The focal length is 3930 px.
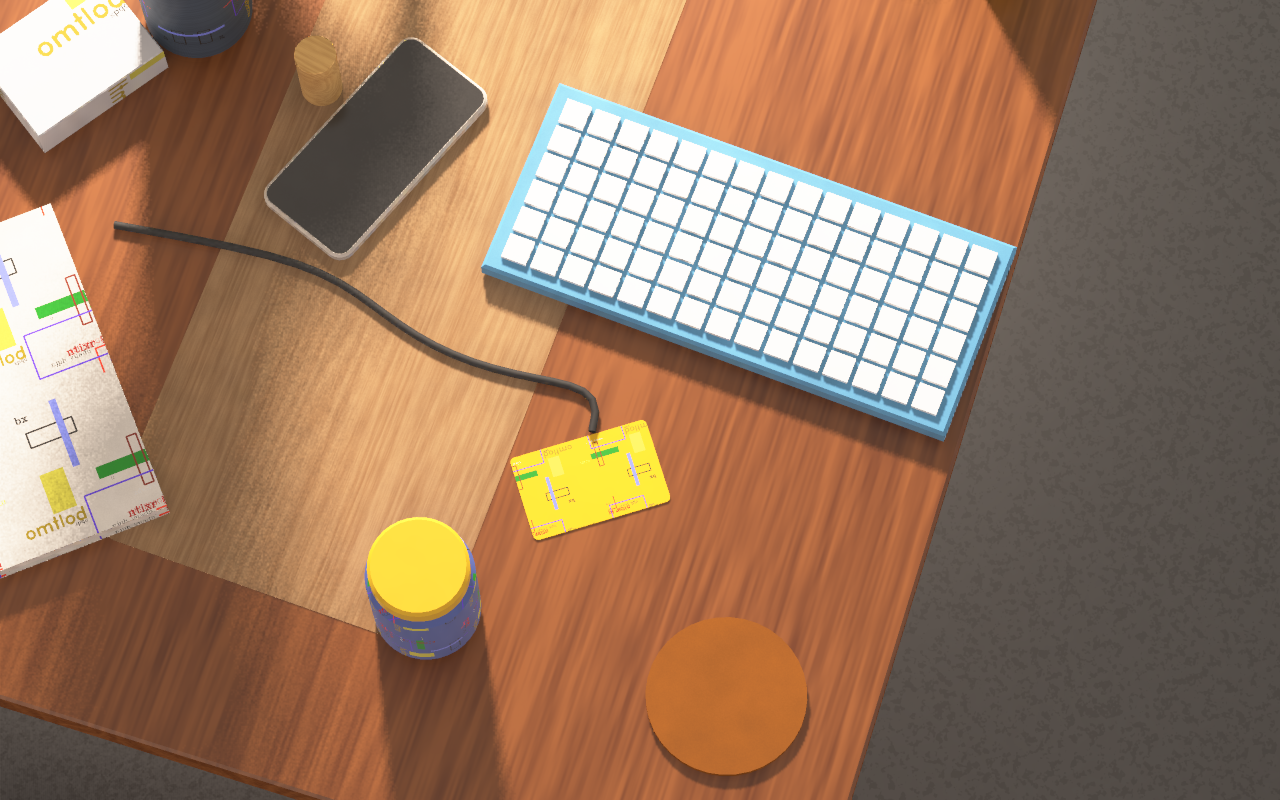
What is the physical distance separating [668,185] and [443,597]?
12.65 inches

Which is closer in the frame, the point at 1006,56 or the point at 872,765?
the point at 1006,56

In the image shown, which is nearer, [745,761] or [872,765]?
[745,761]

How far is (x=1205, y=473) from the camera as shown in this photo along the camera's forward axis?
10.657ft

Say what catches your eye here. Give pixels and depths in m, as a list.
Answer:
- card [590, 480]: 2.367 m

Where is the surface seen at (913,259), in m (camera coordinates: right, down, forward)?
(0.167, -0.086, 2.392)

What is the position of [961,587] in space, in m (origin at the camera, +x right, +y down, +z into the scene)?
(0.264, 0.154, 3.220)

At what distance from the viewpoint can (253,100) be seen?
2.44 meters

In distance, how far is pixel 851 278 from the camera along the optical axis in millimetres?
2388

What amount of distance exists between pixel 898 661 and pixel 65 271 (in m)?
1.02

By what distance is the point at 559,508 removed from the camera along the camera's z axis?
7.748 feet

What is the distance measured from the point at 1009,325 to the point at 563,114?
944mm

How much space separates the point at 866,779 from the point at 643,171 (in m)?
0.90

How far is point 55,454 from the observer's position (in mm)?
2359

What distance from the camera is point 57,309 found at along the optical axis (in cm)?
238.8

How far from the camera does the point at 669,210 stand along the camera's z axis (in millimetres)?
2402

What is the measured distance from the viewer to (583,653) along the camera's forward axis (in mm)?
2335
